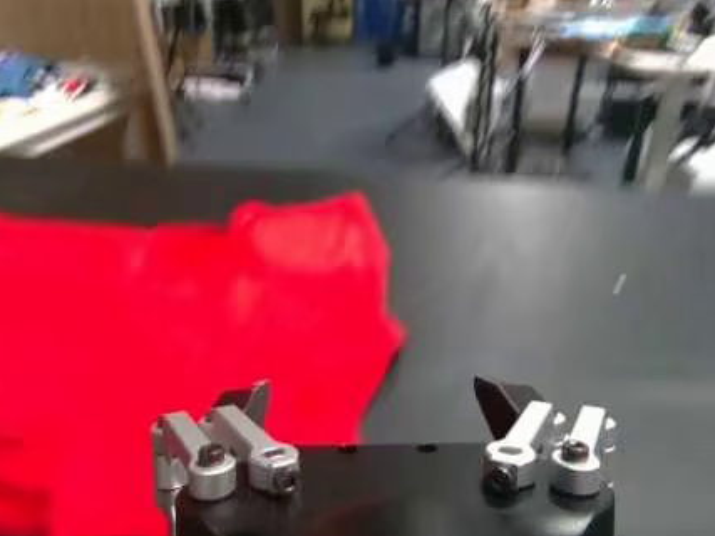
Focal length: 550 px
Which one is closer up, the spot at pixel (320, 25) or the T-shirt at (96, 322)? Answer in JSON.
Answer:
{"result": "T-shirt at (96, 322)"}
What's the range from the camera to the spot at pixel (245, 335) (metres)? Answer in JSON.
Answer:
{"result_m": 0.404}
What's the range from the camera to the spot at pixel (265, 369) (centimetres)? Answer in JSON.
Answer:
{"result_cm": 37.4}
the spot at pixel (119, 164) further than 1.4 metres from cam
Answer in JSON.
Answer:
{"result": false}
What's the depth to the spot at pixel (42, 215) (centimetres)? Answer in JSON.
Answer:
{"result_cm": 61.7}
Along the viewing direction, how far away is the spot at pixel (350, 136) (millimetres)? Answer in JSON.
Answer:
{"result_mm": 3552}
